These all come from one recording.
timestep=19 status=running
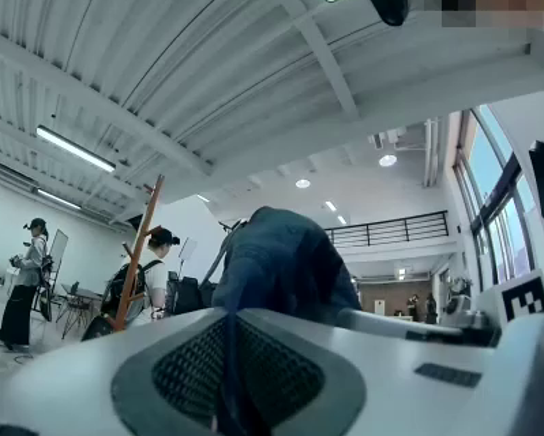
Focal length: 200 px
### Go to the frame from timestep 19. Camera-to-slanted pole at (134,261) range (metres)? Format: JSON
{"value_m": 0.7}

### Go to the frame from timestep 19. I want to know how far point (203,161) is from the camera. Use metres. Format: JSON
{"value_m": 2.7}

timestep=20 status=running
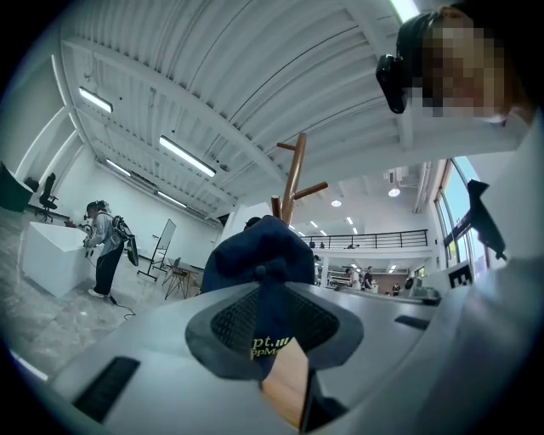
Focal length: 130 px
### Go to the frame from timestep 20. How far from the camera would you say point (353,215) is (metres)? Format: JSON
{"value_m": 6.1}

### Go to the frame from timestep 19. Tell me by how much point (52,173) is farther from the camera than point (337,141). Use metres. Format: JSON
{"value_m": 1.2}

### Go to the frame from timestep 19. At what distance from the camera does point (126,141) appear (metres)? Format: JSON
{"value_m": 2.2}

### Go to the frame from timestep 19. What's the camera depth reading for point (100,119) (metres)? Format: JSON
{"value_m": 1.8}

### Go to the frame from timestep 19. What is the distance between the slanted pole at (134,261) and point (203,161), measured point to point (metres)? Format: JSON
{"value_m": 2.2}

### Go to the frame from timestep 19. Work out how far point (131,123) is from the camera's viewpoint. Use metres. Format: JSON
{"value_m": 1.8}

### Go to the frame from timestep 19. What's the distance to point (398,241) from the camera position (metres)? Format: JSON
{"value_m": 6.8}

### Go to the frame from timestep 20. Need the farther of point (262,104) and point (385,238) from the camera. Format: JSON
{"value": "point (385,238)"}

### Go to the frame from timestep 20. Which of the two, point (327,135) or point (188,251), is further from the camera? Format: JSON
{"value": "point (188,251)"}

